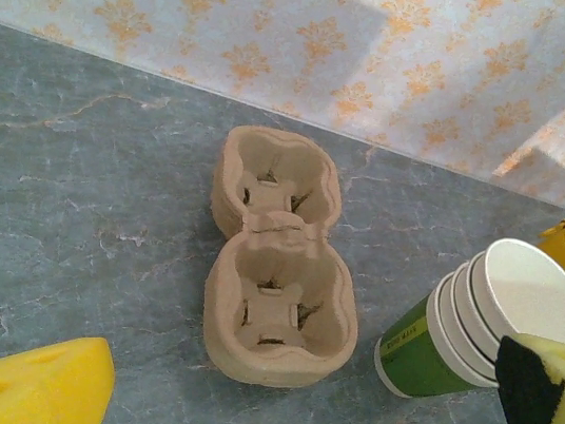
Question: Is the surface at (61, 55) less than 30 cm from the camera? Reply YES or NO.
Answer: NO

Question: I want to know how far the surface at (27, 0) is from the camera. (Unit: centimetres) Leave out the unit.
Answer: 44.3

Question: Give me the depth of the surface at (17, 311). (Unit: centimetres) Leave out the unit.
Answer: 30.0

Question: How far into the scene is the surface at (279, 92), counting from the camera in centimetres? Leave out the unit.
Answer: 52.9

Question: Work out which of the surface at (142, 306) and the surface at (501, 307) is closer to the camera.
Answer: surface at (501, 307)

